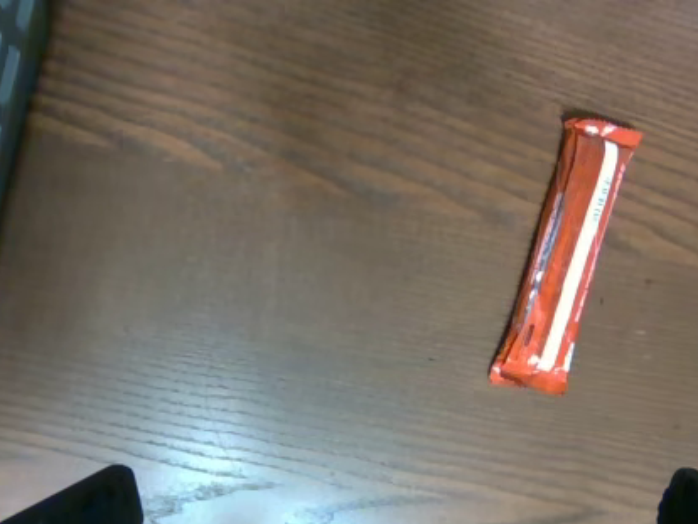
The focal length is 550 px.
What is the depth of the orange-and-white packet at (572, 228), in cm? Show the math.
True size ≈ 17.7 cm
Edges: (526, 385), (605, 122)
Size in the image = √((605 − 526)² + (385 − 122)²) = 275 px
Distance from the camera = focal length × true size ÷ size in the image = 550 × 17.7 ÷ 275 = 35.4 cm
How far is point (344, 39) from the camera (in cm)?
33.0
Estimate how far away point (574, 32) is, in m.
0.360
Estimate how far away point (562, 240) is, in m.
0.345
